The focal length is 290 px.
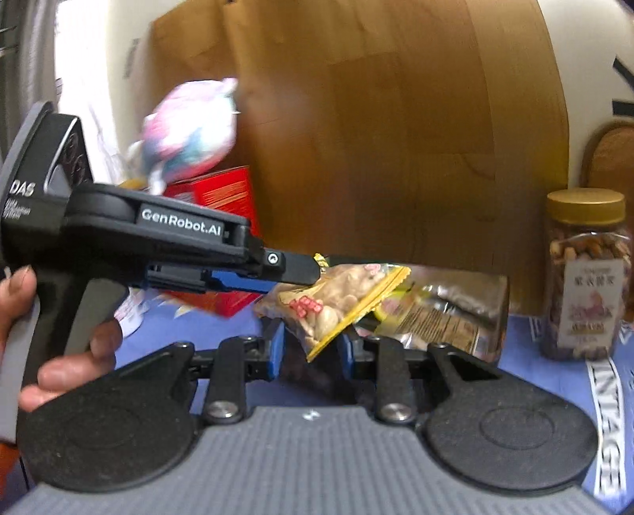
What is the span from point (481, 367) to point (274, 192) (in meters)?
0.39

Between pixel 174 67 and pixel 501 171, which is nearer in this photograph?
pixel 501 171

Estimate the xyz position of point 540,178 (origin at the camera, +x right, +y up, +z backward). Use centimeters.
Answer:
(23.4, 7.9, -22.6)

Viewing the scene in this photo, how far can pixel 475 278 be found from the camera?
0.23m

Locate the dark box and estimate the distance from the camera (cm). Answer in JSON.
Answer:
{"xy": [456, 312], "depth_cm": 19.5}

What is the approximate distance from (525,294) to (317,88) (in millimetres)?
352

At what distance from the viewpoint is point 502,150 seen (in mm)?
237

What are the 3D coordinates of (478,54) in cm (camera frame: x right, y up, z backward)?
(16.3, 19.5, -20.2)

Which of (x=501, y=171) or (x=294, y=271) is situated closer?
(x=294, y=271)

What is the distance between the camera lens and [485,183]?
26.4cm

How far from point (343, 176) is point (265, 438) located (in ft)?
1.10

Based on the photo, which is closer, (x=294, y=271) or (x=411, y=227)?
(x=294, y=271)

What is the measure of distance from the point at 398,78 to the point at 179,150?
26.1cm

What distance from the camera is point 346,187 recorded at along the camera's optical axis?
0.36 metres

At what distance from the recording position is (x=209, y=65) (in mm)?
378

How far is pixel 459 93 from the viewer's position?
234mm

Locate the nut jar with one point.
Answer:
(586, 277)

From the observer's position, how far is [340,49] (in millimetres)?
275

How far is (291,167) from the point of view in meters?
0.39
